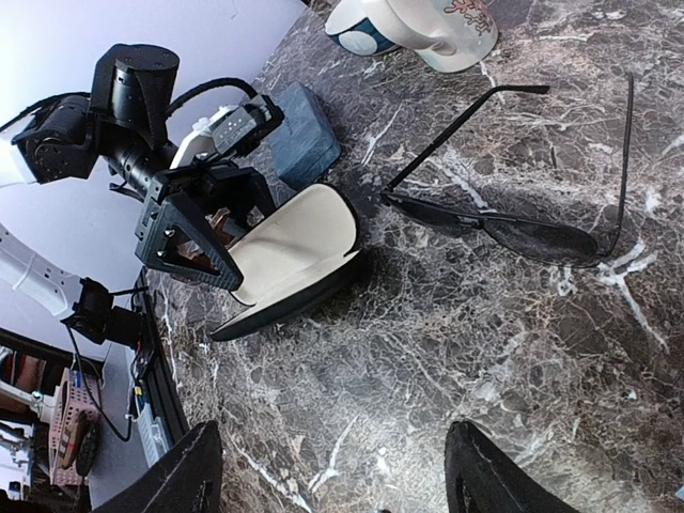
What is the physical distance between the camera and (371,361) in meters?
0.24

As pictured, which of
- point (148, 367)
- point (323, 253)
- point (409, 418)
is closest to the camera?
point (409, 418)

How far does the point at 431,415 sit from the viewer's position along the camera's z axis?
0.633 ft

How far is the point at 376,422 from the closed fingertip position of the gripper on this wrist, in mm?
136

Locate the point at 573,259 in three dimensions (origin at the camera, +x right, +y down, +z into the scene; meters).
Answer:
(0.128, 0.001, 0.166)

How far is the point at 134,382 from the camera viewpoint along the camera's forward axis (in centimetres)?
53.4

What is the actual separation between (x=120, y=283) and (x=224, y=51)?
0.56m

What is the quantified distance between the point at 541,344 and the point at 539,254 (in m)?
0.05

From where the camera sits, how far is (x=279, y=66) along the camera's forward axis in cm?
61.0

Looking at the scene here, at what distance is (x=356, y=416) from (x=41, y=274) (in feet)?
1.59

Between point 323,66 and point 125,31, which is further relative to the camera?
point 125,31

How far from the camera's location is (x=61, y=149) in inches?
10.03

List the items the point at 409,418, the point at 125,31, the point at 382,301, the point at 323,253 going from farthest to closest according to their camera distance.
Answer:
1. the point at 125,31
2. the point at 323,253
3. the point at 382,301
4. the point at 409,418

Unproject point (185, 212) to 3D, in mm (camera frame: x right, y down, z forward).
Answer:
(-102, -31, 241)

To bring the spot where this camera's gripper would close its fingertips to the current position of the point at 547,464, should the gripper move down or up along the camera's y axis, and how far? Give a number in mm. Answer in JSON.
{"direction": "down", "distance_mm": 48}

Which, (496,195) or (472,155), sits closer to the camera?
(496,195)

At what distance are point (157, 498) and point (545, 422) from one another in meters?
0.17

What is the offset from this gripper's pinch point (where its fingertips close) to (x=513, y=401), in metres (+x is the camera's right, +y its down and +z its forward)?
(0.093, 0.022, 0.070)

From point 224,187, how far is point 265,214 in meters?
0.04

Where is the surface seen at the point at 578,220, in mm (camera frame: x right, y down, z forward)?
(137, -20, 171)

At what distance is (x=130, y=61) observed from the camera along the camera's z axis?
23.2 centimetres

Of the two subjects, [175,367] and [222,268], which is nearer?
[222,268]

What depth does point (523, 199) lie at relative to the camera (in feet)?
0.66

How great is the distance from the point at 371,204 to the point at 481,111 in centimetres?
11.6

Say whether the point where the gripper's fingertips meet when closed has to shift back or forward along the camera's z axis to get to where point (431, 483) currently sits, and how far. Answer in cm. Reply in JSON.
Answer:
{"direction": "forward", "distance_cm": 8.0}

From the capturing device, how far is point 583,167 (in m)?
0.18

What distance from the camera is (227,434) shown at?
319 mm
